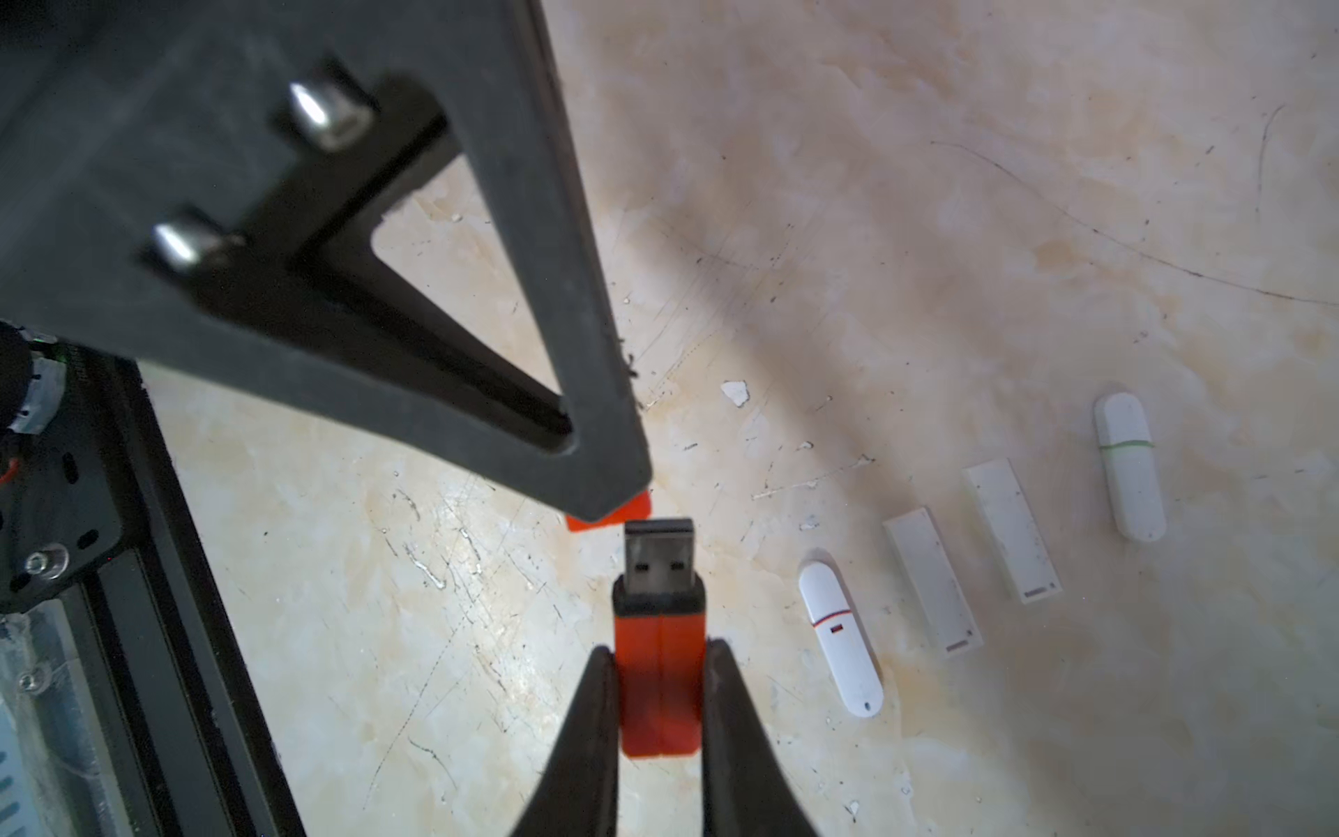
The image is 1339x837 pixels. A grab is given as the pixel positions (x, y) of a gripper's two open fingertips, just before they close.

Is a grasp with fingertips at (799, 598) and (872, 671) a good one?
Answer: No

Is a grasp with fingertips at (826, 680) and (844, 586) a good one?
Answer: No

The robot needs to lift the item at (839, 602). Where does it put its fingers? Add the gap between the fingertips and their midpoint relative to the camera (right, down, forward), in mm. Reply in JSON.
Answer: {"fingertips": [[792, 650], [879, 617]], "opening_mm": 40, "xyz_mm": [80, 94, 205]}

